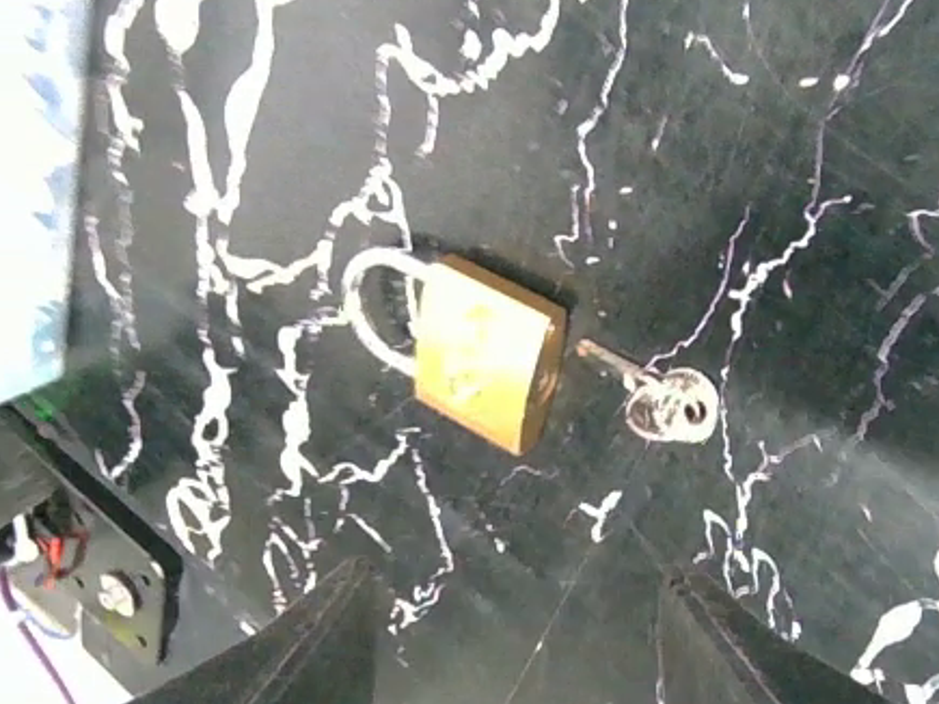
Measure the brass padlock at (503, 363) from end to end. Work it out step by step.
True size ≈ 3.6 cm
Edge pixels: (412, 319), (556, 389)
Size in pixels = √((556 − 412)² + (389 − 319)²) = 160 px
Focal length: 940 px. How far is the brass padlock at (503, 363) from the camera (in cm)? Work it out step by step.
Distance from the camera = focal length × true size / size in pixels = 940 × 3.6 / 160 = 21.1 cm
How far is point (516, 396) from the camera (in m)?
0.202
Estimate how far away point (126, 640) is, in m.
0.396
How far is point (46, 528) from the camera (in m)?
0.383
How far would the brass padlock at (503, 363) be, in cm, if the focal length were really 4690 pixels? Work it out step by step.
Distance from the camera = focal length × true size / size in pixels = 4690 × 3.6 / 160 = 105.5 cm
